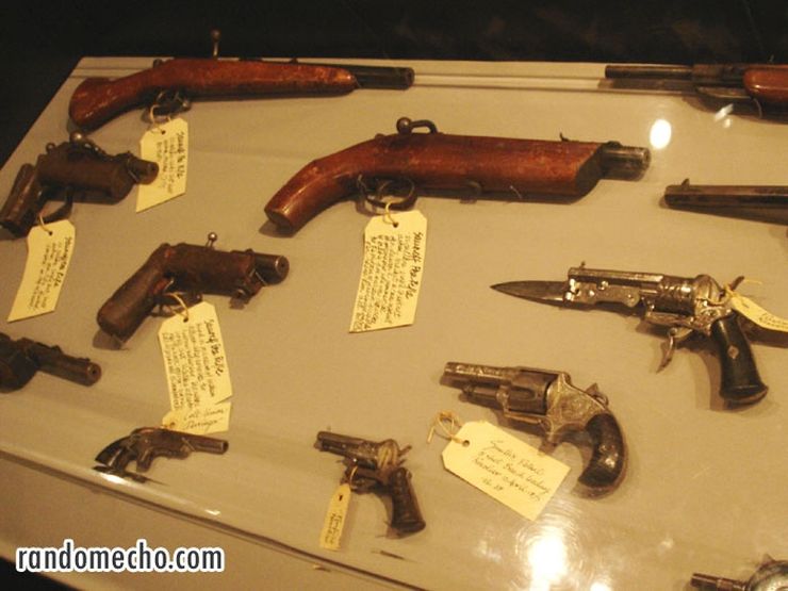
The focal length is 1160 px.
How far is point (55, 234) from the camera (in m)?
1.383
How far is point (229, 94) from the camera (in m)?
1.402
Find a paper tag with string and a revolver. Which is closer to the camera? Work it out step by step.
Paper tag with string: at (196, 371), depth ≈ 117.8 cm
Revolver: at (665, 310), depth ≈ 100.0 cm
Compare the depths: 100.0 < 117.8
Answer: revolver
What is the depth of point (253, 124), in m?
1.372
